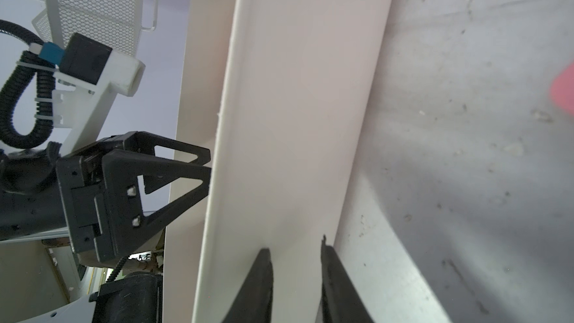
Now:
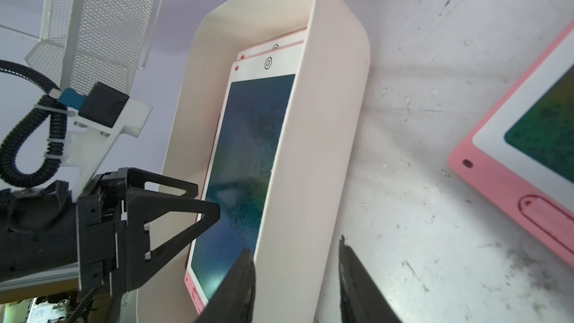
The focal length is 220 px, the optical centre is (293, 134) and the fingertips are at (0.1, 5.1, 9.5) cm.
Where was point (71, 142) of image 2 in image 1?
[60, 102]
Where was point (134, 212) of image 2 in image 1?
[112, 175]
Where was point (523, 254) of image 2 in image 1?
out of view
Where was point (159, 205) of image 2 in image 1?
[142, 168]
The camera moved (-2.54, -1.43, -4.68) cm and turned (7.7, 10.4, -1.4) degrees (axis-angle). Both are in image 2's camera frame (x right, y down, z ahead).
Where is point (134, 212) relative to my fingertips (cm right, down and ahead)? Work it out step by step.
Match in image 1: (112, 175)
Lens distortion: small
Without the rotation = (112, 175) rotated by (-7.7, -10.4, 1.4) degrees = (21, 212)
Shift in x = 21 - 134 = -113 px
Pixels from centre = 21 - 293 = -272 px
Depth = (focal length · move right - pixels from centre · move ahead) / shift = (220 · (-2.54) - (-272) · (-4.68)) / (-113) = (-558.8 - 1272.96) / (-113) = -1831.76 / (-113) = 16.2 cm
Right of the camera ≈ -11.7 cm
Down from the camera ≈ 5.3 cm
From the fingertips = (right, down, depth) - fingertips = (-11.7, 5.3, 16.2) - (0.1, 5.1, 9.5) = (-11.8, 0.2, 6.7) cm
Is that point where the fingertips would close? no
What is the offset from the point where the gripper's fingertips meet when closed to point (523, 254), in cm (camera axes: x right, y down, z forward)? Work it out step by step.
Match in image 1: out of view, so can't triangulate
Depth ≈ 9.8 cm
Right of the camera ≈ 10.3 cm
Down from the camera ≈ 5.0 cm
From the fingertips = (right, down, depth) - fingertips = (10.3, 5.0, 9.8) - (0.1, 5.1, 9.5) = (10.2, -0.1, 0.3) cm
Is that point where the fingertips would close? no
